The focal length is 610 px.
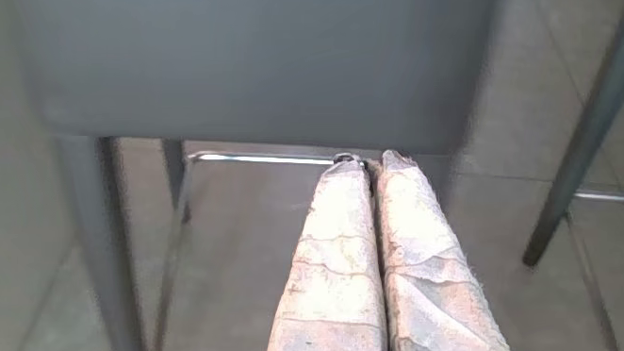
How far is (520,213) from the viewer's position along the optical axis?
1223mm

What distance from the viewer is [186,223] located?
1166mm

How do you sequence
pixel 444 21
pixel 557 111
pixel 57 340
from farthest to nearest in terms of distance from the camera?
pixel 557 111, pixel 57 340, pixel 444 21

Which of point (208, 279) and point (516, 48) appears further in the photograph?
point (516, 48)

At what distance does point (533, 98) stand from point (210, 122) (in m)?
1.221

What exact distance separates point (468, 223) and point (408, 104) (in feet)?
2.537

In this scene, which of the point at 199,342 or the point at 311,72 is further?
the point at 199,342

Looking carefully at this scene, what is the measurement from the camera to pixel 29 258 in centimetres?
95.9

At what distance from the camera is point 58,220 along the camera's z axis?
1.053 meters

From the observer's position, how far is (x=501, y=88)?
156.7 centimetres

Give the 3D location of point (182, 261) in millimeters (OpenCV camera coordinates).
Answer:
(-231, 156, 1093)

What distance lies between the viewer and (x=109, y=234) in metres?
0.601

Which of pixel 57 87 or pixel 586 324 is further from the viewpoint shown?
pixel 586 324

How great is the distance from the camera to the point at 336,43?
45.0 cm

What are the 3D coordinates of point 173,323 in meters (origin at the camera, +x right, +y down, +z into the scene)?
(-0.226, 0.243, 0.993)

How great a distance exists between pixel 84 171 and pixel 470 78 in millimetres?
343

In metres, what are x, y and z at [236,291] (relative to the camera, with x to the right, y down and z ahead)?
(-0.130, 0.200, 1.049)

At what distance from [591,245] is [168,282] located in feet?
2.622

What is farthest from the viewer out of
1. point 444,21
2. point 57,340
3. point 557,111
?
point 557,111

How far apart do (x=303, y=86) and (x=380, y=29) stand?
0.241 ft

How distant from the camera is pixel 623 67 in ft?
2.733

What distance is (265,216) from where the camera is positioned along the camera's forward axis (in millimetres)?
1188

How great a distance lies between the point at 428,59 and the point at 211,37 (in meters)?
0.160
